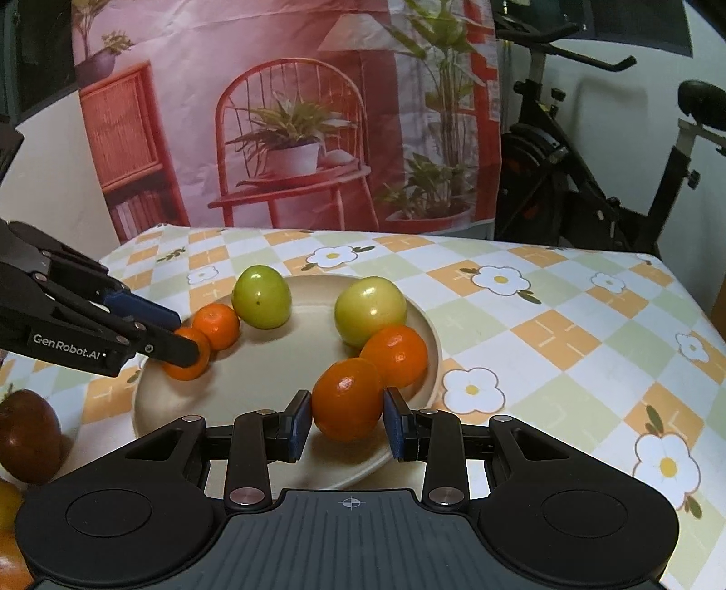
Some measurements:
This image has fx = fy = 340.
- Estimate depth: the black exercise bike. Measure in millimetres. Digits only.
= 961
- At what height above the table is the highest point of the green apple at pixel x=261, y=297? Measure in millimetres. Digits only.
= 48
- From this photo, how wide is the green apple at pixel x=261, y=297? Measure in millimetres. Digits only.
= 45
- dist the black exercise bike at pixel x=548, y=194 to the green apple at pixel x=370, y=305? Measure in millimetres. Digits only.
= 1096
